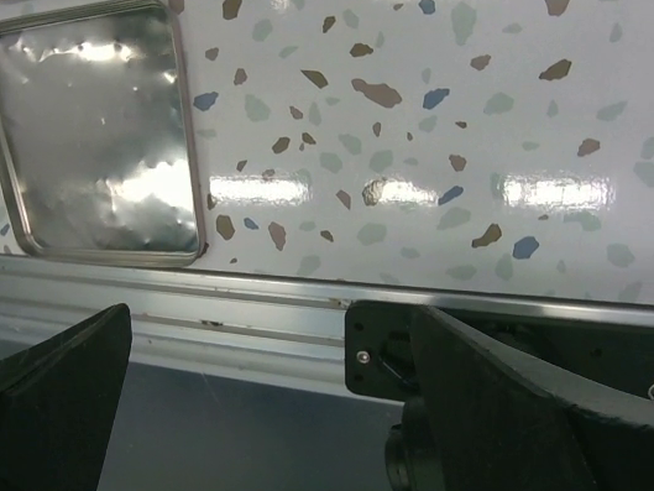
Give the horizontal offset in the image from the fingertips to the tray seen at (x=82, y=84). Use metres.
left by 0.14
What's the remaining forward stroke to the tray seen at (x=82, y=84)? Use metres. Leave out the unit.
0.25
